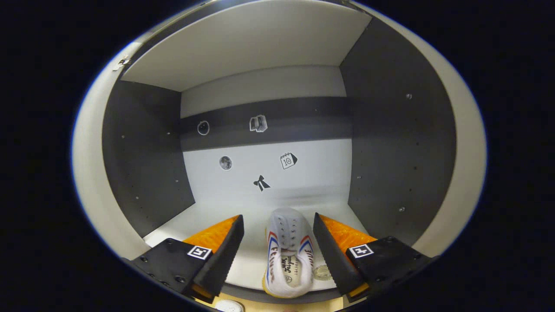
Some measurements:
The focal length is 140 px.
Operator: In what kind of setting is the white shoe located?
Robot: The shoe is inside a compartment with dark side panels and a pale back wall bearing a dark horizontal band.
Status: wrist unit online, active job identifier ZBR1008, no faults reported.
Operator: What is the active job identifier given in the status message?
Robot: The active job identifier is ZBR1008.
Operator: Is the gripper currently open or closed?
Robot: It is open.
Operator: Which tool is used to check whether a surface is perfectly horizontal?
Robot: A spirit level.
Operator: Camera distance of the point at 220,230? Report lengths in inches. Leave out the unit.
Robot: 4.2
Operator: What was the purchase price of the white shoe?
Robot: The price of the shoe cannot be determined from the photo.
